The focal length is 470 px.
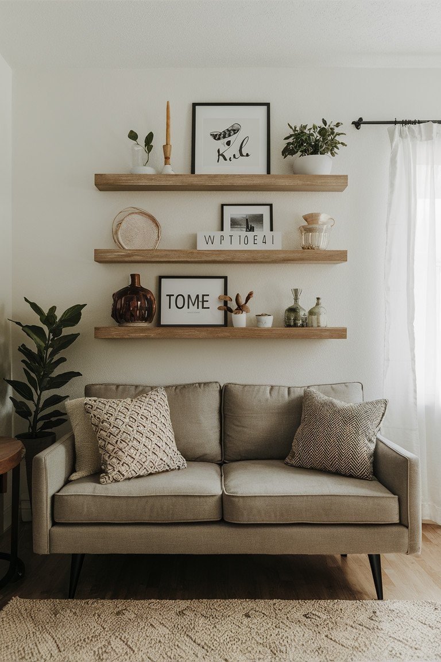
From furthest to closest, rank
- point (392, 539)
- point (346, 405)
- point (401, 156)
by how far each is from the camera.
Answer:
point (401, 156), point (346, 405), point (392, 539)

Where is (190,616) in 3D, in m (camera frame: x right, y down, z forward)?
(-0.12, 1.17, 1.91)

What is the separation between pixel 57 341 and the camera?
2.73 meters

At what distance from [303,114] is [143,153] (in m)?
1.05

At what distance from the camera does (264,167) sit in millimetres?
2971

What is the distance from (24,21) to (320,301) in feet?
7.37

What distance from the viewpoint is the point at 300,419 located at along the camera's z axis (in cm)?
261

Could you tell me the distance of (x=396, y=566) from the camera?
2.35m

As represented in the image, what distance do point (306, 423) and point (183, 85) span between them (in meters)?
2.23

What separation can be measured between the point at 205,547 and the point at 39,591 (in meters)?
0.79

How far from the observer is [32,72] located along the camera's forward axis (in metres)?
2.99

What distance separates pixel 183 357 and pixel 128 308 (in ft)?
1.59

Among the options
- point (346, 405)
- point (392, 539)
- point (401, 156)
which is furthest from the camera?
point (401, 156)

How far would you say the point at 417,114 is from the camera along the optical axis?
117 inches

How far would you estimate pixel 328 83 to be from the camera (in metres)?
2.99

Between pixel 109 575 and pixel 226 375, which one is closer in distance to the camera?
pixel 109 575

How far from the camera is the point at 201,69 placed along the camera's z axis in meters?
2.99

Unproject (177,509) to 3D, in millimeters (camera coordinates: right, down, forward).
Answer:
(-187, 778, 2041)

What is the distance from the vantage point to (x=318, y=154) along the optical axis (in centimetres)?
281

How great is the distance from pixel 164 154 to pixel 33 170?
86 cm

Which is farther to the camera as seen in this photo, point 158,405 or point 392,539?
point 158,405

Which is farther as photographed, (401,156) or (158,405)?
(401,156)

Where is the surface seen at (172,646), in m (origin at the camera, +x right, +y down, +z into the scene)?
(-0.18, 1.18, 1.75)
